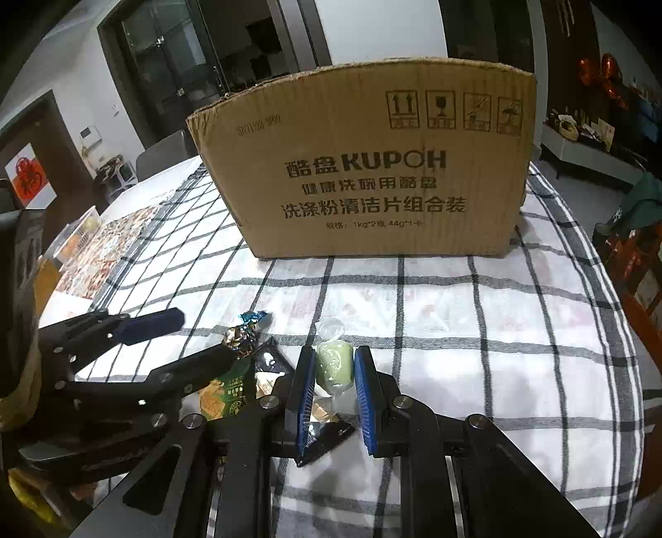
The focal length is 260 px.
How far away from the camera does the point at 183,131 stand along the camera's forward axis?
67.4 centimetres

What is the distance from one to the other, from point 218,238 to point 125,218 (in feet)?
1.707

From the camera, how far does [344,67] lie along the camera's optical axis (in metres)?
0.097

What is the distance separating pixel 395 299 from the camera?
186mm

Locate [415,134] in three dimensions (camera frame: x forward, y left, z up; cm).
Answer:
(12.3, -4.6, 8.6)

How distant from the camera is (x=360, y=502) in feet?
0.343

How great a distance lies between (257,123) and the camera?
5.14 inches

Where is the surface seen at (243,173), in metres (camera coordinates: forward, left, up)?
(0.163, 0.066, 0.080)

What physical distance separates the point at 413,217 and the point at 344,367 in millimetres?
115

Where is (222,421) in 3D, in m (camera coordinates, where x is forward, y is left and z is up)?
(0.071, 0.038, -0.045)

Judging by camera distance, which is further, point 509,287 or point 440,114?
point 509,287

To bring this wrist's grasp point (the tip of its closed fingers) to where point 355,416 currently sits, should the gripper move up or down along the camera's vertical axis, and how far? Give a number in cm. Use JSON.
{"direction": "down", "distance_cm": 4.3}

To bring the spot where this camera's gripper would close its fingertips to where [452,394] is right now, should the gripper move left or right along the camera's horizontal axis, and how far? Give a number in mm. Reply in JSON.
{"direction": "right", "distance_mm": 70}

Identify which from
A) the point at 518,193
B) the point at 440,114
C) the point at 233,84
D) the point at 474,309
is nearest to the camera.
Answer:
the point at 440,114

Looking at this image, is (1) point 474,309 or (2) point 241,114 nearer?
(2) point 241,114

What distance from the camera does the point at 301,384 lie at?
0.091 metres

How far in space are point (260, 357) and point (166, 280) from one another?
0.644ft

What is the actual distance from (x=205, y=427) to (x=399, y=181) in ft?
0.537

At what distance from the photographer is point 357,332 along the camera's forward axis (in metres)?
0.176

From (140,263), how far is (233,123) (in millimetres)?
317

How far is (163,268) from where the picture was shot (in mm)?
289

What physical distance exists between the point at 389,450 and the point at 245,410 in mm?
48

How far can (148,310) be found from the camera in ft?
0.798

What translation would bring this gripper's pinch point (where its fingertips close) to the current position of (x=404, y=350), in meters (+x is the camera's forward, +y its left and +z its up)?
(0.030, -0.045, -0.006)

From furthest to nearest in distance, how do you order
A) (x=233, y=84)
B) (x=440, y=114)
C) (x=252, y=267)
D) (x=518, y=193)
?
(x=233, y=84)
(x=252, y=267)
(x=518, y=193)
(x=440, y=114)

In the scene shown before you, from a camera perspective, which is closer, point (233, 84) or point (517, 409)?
point (517, 409)

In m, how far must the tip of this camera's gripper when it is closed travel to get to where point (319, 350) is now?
0.011
